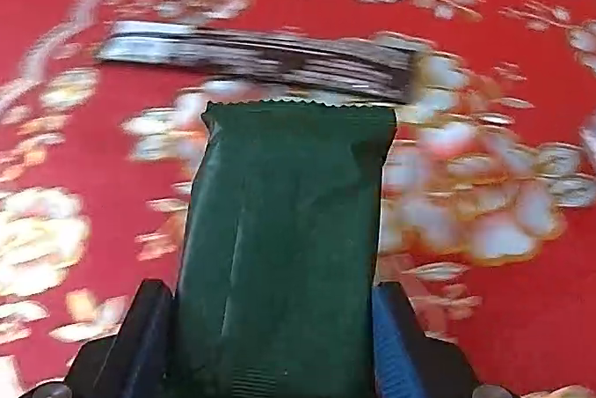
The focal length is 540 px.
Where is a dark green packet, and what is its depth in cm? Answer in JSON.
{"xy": [279, 270], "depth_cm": 12.0}
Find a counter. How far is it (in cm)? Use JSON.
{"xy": [583, 384], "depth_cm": 12.6}
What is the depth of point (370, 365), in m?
0.110
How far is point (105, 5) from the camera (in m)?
0.285
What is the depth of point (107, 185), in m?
0.204
